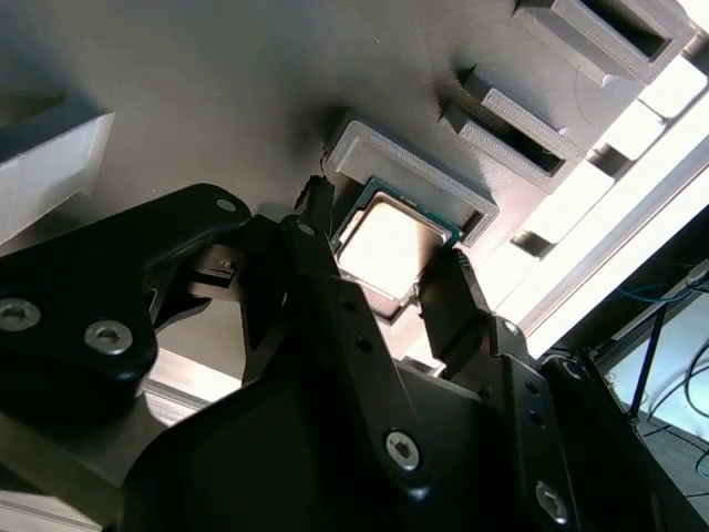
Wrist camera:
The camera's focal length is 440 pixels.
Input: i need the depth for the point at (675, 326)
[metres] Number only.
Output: 1.083
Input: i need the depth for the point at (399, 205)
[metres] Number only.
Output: 0.144
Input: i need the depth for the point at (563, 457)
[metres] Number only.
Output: 0.078
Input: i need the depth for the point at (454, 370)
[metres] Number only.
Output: 0.123
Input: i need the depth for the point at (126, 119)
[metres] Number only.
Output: 0.144
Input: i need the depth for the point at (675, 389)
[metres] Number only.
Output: 1.207
